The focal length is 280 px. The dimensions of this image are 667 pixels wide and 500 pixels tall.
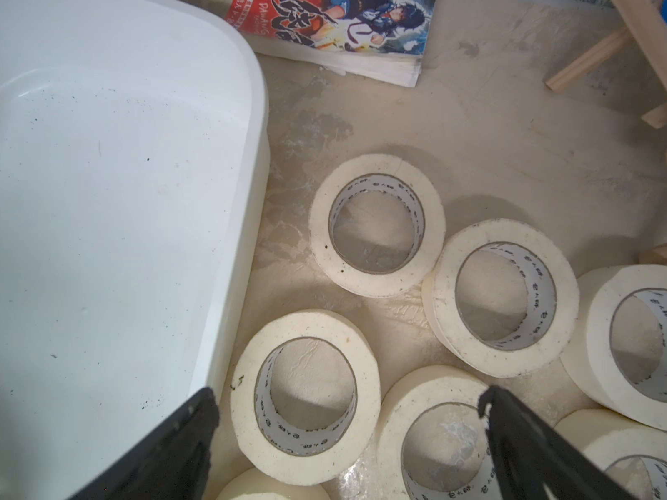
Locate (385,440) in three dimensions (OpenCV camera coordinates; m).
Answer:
(0.040, 0.134, 0.211)

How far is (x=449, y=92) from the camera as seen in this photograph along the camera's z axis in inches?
11.14

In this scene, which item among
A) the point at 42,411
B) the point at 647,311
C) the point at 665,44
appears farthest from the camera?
the point at 42,411

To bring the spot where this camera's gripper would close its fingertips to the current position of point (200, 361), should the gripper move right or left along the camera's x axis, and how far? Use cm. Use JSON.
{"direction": "left", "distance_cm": 8.8}

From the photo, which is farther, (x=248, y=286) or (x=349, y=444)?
(x=248, y=286)

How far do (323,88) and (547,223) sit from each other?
256 mm

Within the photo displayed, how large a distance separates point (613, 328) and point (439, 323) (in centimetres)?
17.2

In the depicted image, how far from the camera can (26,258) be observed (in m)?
0.294

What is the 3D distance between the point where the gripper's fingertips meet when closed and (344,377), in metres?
0.169

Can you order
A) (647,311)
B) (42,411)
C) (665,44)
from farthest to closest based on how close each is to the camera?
(42,411), (647,311), (665,44)

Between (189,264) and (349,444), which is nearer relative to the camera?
(349,444)

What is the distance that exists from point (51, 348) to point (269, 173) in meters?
0.250

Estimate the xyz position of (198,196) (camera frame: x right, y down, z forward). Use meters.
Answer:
(-0.132, -0.050, 0.287)

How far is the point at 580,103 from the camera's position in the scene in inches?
10.60

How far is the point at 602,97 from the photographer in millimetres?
268

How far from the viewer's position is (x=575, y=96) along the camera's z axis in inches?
10.66

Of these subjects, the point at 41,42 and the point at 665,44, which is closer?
the point at 665,44

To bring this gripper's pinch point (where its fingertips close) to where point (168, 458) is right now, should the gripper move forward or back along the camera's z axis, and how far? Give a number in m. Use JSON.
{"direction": "back", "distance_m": 0.021}

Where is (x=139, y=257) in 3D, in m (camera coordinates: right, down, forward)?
(-0.185, 0.007, 0.284)

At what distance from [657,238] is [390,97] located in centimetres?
28.7

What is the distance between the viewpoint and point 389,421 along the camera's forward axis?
8.34 inches

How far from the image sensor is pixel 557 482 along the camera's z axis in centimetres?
6.2

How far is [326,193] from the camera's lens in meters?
0.240

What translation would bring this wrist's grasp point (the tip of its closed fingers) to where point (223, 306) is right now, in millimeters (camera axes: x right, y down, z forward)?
(-74, -17, 83)

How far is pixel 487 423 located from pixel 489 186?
23.0 cm

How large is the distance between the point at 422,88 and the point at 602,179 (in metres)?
0.197

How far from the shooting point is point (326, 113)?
0.290 m
